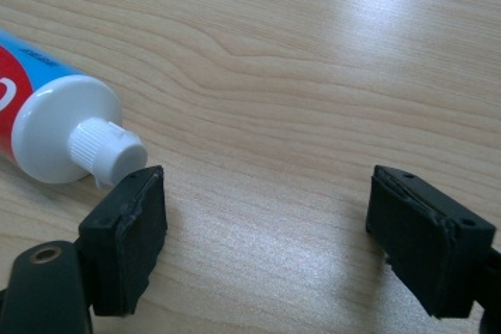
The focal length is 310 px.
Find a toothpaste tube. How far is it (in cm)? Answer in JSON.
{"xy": [38, 109], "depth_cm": 8.7}
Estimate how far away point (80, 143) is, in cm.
9.3
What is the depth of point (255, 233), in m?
0.107
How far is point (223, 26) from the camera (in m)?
0.161
